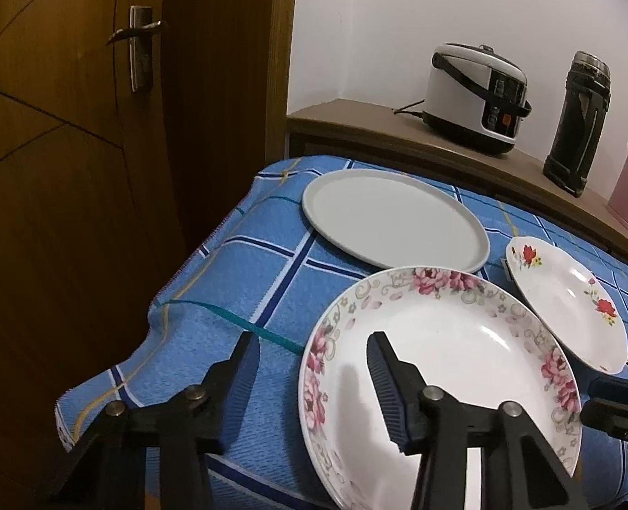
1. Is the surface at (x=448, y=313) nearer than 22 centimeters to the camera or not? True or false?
true
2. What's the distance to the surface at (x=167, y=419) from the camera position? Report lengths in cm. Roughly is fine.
roughly 6 centimeters
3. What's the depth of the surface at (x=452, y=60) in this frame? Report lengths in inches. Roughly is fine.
roughly 15 inches
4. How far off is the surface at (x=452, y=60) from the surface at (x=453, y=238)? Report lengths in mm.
roughly 367 millimeters
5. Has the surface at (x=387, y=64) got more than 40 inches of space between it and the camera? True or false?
false
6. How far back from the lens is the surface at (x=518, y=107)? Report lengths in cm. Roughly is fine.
roughly 37 centimeters
